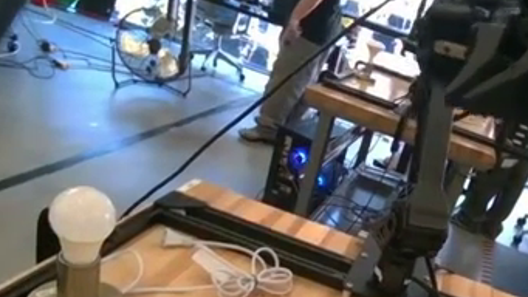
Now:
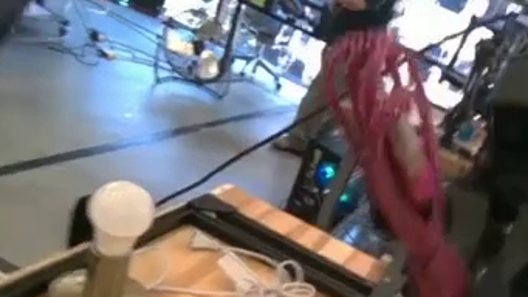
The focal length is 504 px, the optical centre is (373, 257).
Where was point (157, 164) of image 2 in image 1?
[127, 170]
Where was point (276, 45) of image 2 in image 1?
[234, 35]
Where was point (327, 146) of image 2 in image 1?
[297, 131]
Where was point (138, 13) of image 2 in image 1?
[87, 18]
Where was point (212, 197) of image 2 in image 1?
[180, 194]
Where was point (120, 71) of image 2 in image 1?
[77, 81]
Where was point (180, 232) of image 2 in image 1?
[151, 233]
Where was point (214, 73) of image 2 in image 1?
[174, 71]
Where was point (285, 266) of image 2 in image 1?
[260, 254]
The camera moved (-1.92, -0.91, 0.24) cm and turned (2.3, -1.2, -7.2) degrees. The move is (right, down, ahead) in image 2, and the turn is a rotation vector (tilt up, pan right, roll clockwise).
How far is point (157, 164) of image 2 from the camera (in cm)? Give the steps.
Match in image 1: (127, 170)
Lens distortion: small
Corrected for the turn = (127, 170) rotated by (-2.3, 1.2, 7.2) degrees = (153, 162)
Shift in x = 153 - 157 = -4 px, too small to triangulate
Estimated depth ≈ 285.2 cm
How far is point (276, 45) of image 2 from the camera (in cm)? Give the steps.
Match in image 1: (234, 35)
Lens distortion: small
Corrected for the turn = (234, 35) rotated by (-2.3, 1.2, 7.2) degrees = (275, 45)
Shift in x = 275 - 276 = -1 px, too small to triangulate
Estimated depth ≈ 470.9 cm
